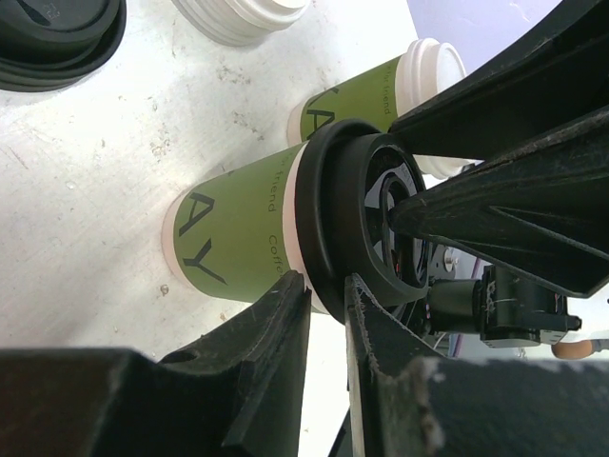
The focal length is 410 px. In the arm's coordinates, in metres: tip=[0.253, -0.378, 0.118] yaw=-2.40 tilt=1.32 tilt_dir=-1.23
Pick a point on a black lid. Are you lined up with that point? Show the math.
Black lid: pixel (18, 45)
Spot straight below the gripper: (239, 285)
Error right in the picture ≈ -0.080 m
Error up in the picture ≈ 0.080 m
Picture right, in the arm's axes = (cos(yaw), sin(yaw)) = (cos(-2.40), sin(-2.40)) = (-0.737, -0.675)
Picture up, in the arm's axes = (-sin(yaw), cos(yaw)) = (0.675, -0.737)
Move = error right * picture right + error up * picture up = -0.080 * (-0.737, -0.675) + 0.080 * (0.675, -0.737) = (0.113, -0.005) m
Target = tip + move = (0.253, -0.378) + (0.113, -0.005) = (0.366, -0.383) m
Length of the move = sqrt(0.113^2 + (-0.005)^2) = 0.113 m
Lined up (within 0.02 m)? 0.113 >= 0.02, so no
